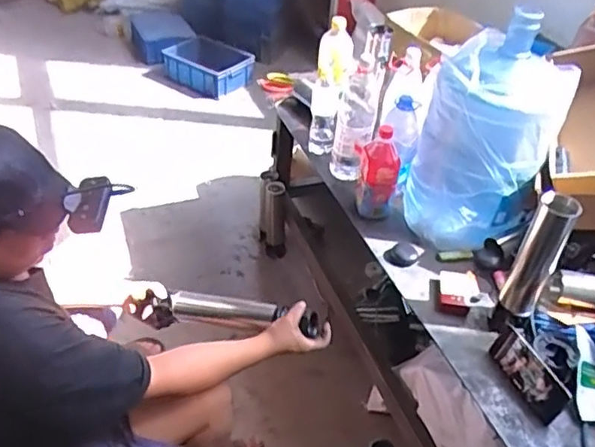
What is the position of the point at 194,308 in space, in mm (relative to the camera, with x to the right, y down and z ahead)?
(-218, 180, 1258)

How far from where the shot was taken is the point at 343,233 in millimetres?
2215

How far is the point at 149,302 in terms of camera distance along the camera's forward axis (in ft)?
4.22

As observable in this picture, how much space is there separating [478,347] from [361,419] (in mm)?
690

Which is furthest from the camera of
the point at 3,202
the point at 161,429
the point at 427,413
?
the point at 427,413

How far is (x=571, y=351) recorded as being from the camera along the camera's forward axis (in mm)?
1046

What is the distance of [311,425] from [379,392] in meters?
0.22

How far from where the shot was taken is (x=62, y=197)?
2.820 ft

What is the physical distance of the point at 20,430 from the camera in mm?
949

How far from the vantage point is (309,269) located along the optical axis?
2071 millimetres

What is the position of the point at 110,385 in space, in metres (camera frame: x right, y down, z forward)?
(-0.303, 0.263, 0.957)

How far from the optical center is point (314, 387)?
1.69 meters

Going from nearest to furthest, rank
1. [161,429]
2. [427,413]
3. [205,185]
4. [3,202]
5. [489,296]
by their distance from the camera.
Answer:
[3,202] < [161,429] < [489,296] < [427,413] < [205,185]

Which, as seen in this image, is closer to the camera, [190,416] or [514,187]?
[190,416]

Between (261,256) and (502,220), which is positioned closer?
(502,220)

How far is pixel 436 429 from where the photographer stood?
1.41 metres

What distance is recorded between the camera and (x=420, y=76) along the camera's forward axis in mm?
1443

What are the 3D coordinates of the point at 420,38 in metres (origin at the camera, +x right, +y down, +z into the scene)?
(0.438, -0.660, 2.118)

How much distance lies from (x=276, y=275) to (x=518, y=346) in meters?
1.19

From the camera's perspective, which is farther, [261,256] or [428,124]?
[261,256]

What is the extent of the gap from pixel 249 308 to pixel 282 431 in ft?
2.01

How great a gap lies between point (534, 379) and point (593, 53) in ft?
2.58

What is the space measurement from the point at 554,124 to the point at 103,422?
1.02 meters
